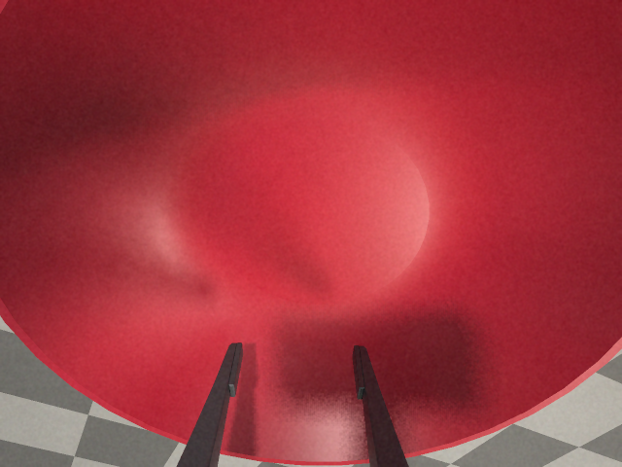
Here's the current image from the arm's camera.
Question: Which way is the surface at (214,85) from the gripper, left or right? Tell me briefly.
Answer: Left.

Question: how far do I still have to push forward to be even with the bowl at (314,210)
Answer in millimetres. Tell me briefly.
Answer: Something like 19 mm.

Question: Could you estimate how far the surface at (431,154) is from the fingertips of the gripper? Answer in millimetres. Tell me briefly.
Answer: Distance is 77 mm.

